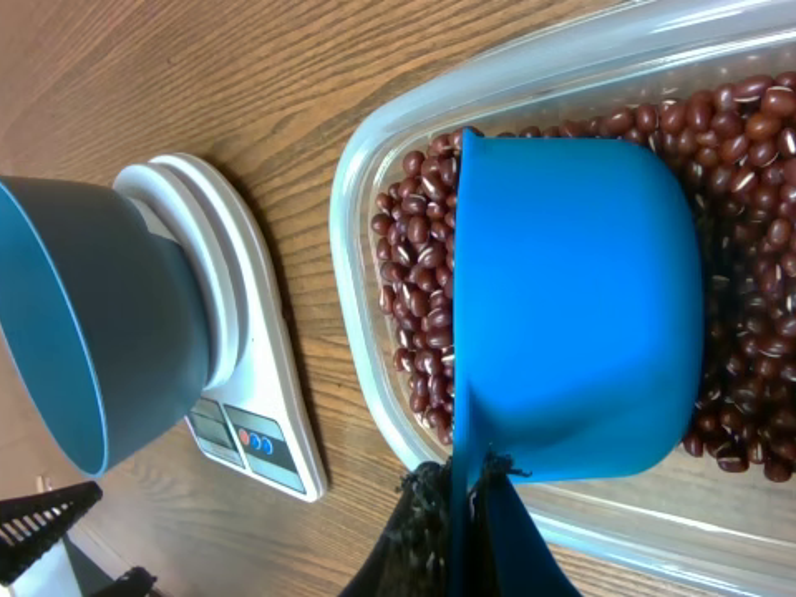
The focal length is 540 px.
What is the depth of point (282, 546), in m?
0.412
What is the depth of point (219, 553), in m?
0.497
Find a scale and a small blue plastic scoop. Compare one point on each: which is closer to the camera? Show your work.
Scale: at (249, 423), depth ≈ 34.6 cm
Small blue plastic scoop: at (576, 266), depth ≈ 9.8 cm
Depths: 9.8 < 34.6
Closer: small blue plastic scoop
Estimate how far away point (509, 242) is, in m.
0.099
